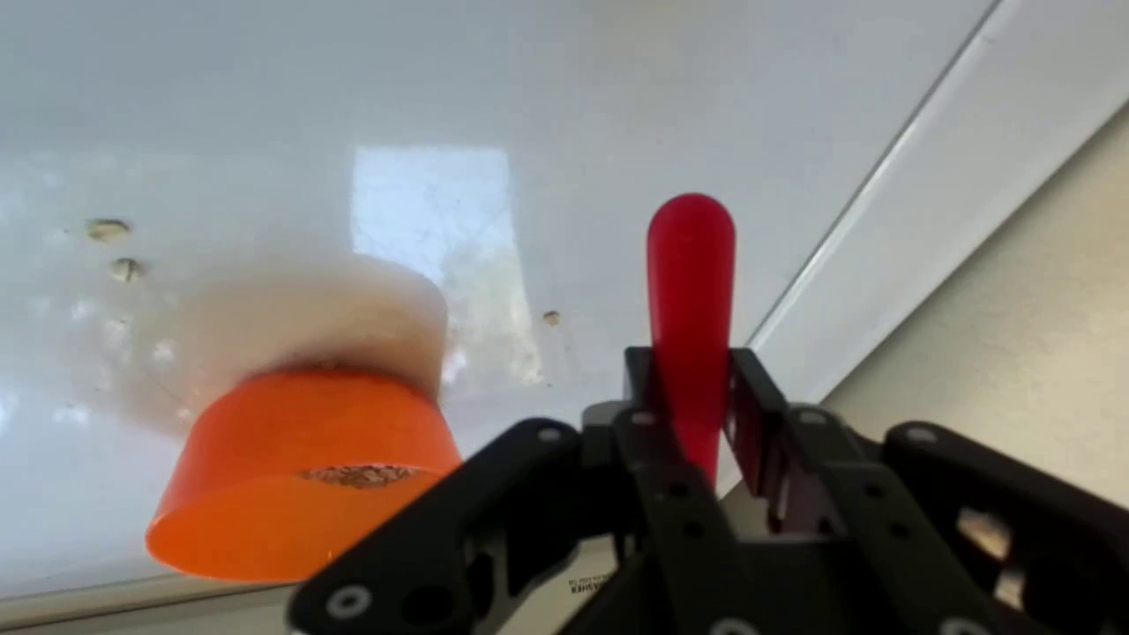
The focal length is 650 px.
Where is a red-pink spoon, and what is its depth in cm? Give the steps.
Pixel: (691, 265)
Endpoints: (651, 339), (728, 339)
Apparent size = 728 - 651 = 77 px
Real size ≈ 1.9 cm
Depth = focal length · real size / apparent size = 650 · 1.9 / 77 = 16.0 cm
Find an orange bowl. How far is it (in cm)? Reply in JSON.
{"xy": [309, 422], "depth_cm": 22.3}
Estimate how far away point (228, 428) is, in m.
0.225
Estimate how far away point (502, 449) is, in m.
0.115
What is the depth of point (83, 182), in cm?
16.7
